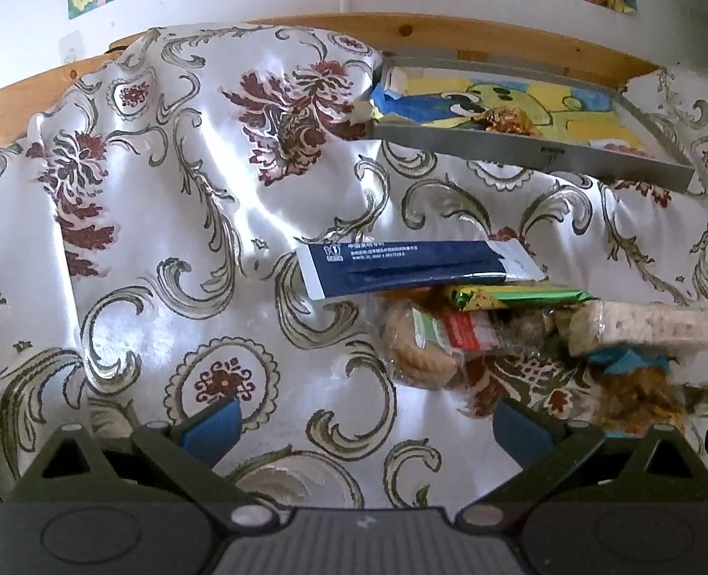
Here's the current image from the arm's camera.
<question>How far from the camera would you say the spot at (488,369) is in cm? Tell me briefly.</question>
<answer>I'd say 23.2cm.</answer>
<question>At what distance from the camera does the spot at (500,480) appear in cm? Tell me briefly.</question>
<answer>Its depth is about 16.5cm.</answer>
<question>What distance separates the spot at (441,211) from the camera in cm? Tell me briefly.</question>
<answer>30.3cm or so.</answer>
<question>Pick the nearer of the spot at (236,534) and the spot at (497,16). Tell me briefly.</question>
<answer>The spot at (236,534) is nearer the lens.</answer>
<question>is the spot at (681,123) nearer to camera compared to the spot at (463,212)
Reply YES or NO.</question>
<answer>NO.</answer>
